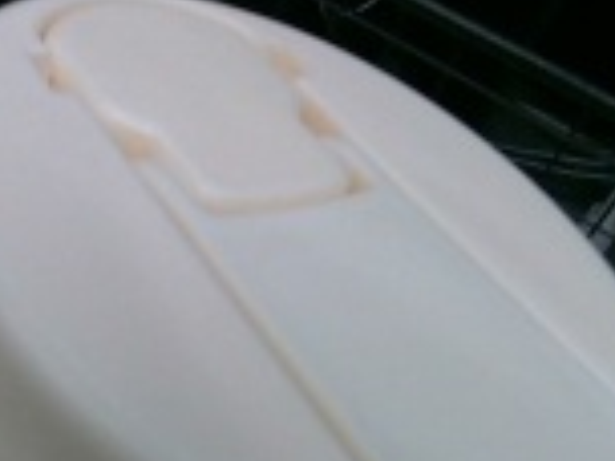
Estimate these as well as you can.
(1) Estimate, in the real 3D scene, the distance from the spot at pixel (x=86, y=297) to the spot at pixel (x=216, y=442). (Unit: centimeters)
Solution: 1.2 cm.
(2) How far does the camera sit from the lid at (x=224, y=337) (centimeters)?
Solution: 5.6 cm.
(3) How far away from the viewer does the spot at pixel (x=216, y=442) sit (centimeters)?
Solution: 5.0 cm.
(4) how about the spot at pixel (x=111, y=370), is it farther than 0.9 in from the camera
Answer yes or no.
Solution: Yes.
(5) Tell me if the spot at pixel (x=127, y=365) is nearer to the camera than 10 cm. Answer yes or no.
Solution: Yes.
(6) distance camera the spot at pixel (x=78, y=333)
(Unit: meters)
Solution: 0.052 m.
